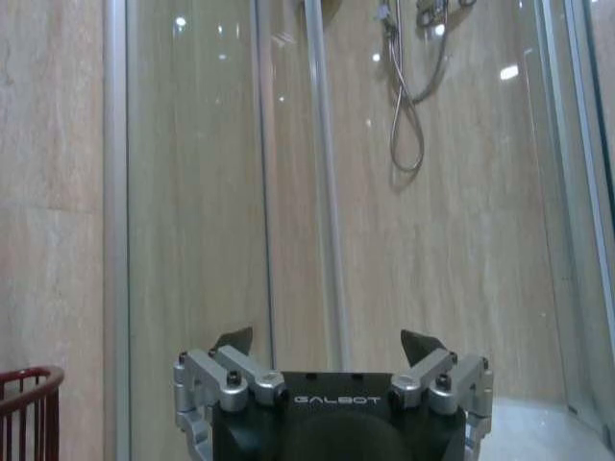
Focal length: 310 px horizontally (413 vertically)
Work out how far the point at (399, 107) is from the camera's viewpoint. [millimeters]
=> 1187 millimeters.
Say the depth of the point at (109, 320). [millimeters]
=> 585 millimeters.
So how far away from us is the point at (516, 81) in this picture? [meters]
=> 1.005 meters.
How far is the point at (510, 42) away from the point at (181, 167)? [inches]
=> 41.9 inches.
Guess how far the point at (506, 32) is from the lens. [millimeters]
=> 1031 millimeters.
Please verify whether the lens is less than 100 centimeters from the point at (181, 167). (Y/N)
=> Y.
